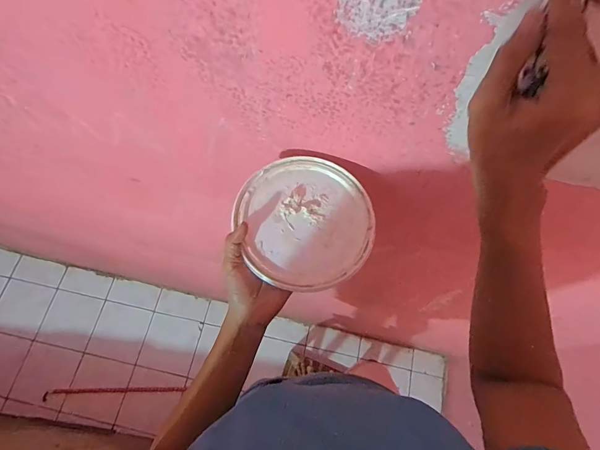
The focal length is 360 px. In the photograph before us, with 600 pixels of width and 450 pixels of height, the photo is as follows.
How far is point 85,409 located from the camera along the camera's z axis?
2056 mm

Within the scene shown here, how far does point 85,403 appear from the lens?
6.742 feet

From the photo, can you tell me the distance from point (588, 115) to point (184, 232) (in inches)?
70.90

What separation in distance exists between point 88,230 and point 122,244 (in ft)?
0.555

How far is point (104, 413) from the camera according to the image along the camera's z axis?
2.035 metres

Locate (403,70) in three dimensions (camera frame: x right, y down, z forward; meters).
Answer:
(0.098, -0.146, 0.343)

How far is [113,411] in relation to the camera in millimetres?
2045

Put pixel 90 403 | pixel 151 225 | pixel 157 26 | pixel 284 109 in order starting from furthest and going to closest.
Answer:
pixel 90 403 → pixel 151 225 → pixel 284 109 → pixel 157 26

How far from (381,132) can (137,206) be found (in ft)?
4.647

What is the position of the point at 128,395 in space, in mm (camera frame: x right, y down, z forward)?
(-983, 979, 2084)

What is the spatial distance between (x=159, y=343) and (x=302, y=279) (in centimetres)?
207.4

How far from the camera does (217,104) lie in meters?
0.466

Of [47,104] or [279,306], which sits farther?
[47,104]

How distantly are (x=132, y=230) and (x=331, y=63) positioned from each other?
1.626 meters

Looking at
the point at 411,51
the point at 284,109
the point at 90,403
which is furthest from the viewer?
the point at 90,403

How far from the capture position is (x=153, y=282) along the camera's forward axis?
6.479 feet

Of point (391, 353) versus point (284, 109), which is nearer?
point (284, 109)

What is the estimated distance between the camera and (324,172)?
49.4cm

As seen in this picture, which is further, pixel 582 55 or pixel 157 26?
pixel 157 26

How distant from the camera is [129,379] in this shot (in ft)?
6.948

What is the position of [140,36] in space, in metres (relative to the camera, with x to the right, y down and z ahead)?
(-0.172, -0.203, 0.392)

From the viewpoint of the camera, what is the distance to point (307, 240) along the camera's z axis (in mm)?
465

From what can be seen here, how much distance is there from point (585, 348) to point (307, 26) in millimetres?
1307
